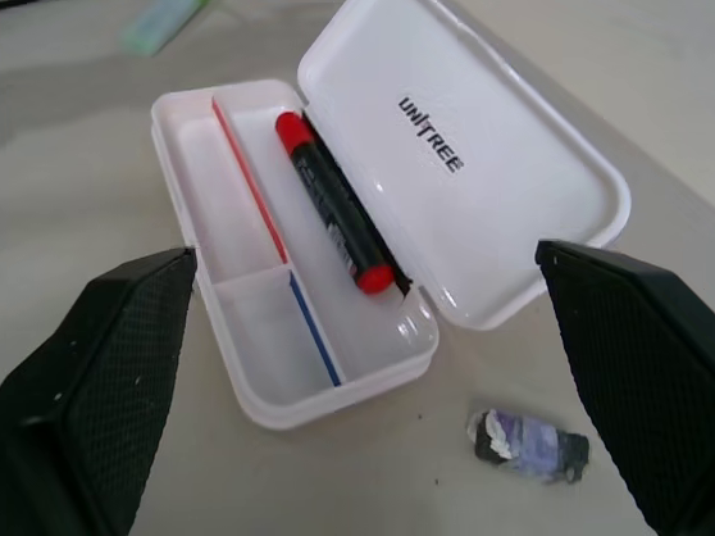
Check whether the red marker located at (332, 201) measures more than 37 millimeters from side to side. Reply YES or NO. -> NO
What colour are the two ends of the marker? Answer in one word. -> Red
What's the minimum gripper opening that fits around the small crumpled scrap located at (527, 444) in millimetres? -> 21 millimeters
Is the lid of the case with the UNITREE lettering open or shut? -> The lid is open.
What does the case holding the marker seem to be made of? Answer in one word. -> Plastic
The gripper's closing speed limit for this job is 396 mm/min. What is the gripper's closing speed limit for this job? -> 396 mm/min
